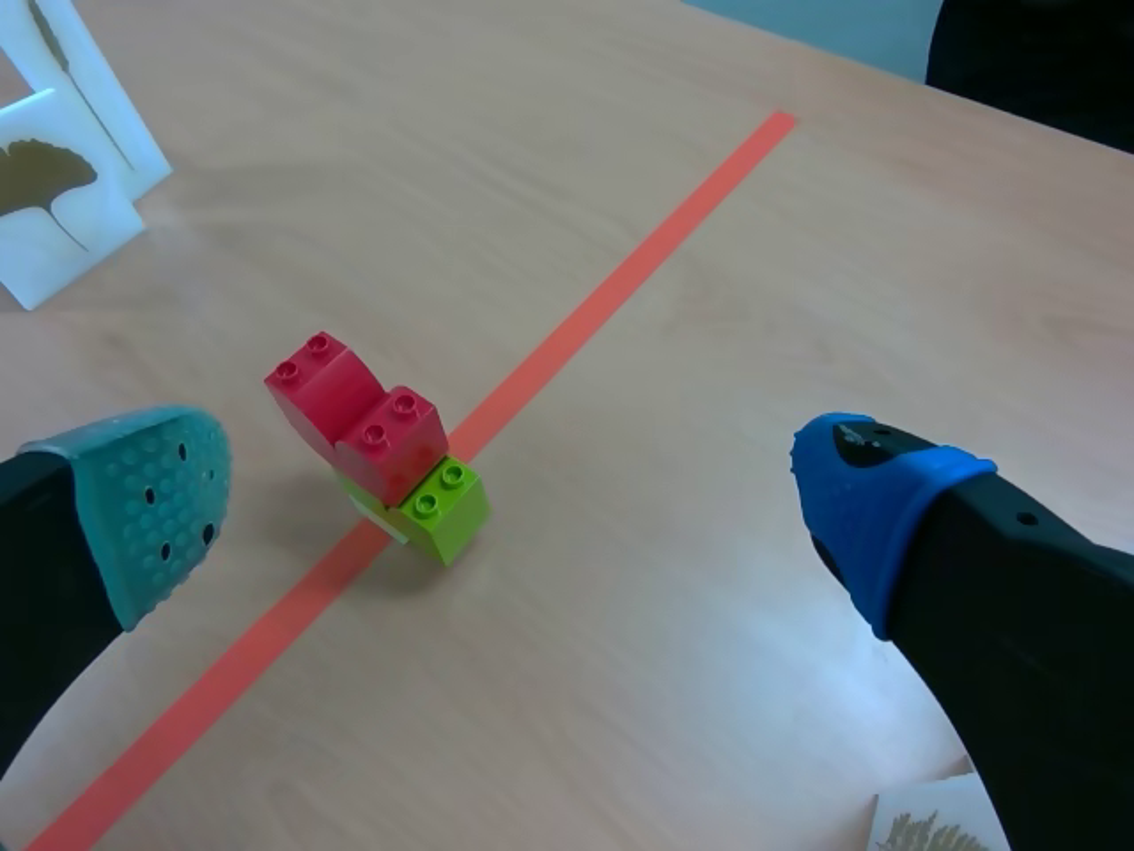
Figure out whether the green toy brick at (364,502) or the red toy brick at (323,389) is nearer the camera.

the red toy brick

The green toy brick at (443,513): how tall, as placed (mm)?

64 mm

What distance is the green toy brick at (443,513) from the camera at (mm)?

284 mm

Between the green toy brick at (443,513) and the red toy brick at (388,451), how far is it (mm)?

40 mm

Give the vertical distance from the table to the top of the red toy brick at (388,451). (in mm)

99 mm

